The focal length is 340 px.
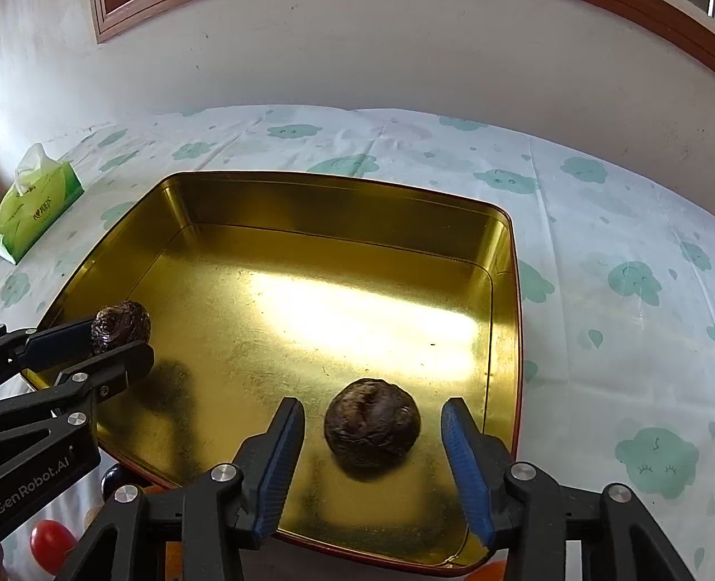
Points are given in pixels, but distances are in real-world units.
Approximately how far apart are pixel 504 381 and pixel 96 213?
0.406m

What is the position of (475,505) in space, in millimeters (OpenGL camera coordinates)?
(29, -52, -68)

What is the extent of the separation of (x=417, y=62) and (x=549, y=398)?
503mm

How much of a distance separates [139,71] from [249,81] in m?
0.328

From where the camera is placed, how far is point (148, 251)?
22.0 cm

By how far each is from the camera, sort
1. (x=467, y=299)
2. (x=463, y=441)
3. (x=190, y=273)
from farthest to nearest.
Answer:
(x=190, y=273)
(x=467, y=299)
(x=463, y=441)

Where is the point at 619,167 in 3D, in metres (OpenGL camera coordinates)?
(0.335, 0.170, -0.330)

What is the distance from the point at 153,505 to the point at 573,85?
0.607 metres

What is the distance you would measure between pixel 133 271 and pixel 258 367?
0.127 m

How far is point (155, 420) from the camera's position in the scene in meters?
0.149

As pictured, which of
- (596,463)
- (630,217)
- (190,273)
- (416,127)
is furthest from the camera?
(416,127)

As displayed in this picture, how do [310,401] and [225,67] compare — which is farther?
[225,67]

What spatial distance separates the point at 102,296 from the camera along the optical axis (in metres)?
0.180

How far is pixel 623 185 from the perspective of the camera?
303 mm

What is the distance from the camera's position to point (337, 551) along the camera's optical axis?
75mm

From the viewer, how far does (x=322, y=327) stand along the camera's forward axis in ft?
0.613

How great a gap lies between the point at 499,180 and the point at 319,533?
30.8 centimetres

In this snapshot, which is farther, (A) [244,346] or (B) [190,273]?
(B) [190,273]

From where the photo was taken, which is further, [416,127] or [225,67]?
[225,67]

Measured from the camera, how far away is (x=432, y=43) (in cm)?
41.2

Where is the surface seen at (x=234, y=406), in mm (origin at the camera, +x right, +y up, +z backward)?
(-62, -57, -156)

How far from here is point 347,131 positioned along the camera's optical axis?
1.178ft

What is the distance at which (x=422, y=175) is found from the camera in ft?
0.968
